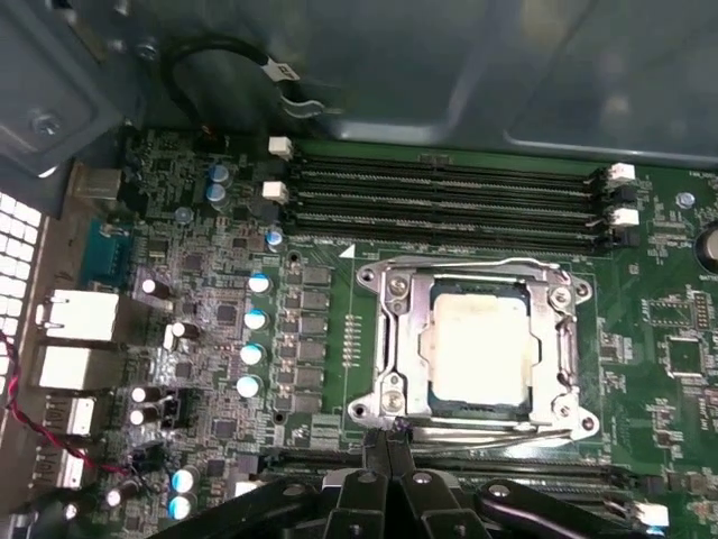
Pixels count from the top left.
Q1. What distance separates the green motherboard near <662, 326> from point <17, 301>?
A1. 25.3 centimetres

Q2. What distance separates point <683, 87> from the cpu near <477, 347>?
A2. 12.2 centimetres

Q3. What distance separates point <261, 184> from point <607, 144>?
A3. 15.8 centimetres

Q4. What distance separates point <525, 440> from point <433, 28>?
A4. 15.7 centimetres

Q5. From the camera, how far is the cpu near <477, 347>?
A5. 18.1 centimetres

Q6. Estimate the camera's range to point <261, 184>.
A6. 20.1 centimetres

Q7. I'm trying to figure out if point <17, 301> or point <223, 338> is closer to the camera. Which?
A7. point <17, 301>

